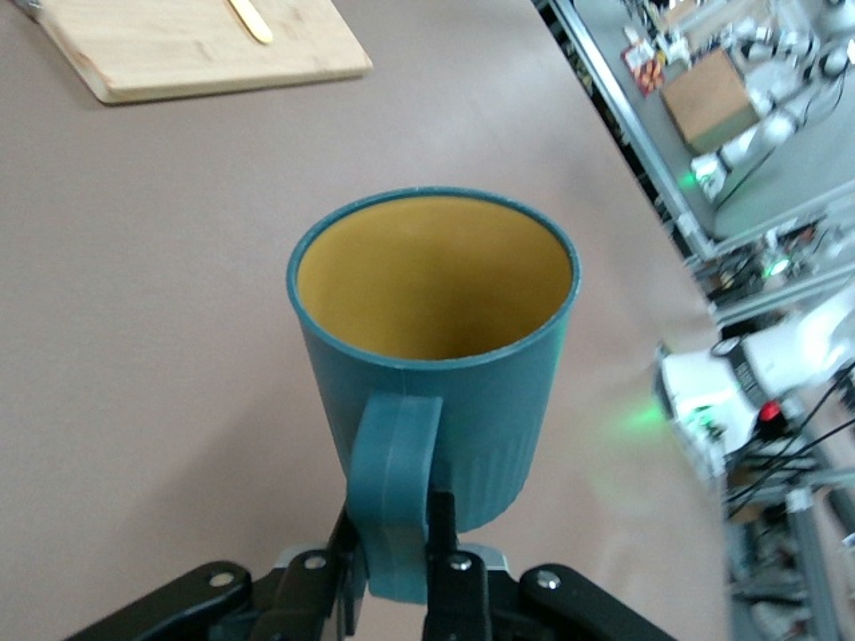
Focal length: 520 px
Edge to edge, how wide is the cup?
Approximately 6.8 centimeters.
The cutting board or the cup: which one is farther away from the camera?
I'd go with the cutting board.
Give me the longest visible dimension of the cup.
It comes to about 11.1 centimeters.
